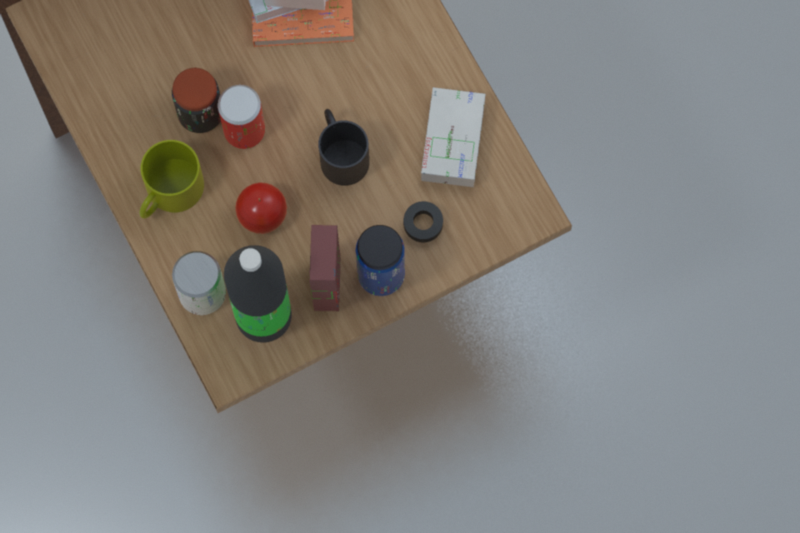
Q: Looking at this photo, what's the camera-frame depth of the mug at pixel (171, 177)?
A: Roughly 3.7m.
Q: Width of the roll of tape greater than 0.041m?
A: Yes.
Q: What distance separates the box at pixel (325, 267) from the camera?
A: Roughly 3.5m.
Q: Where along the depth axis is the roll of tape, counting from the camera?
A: Roughly 3.7m.
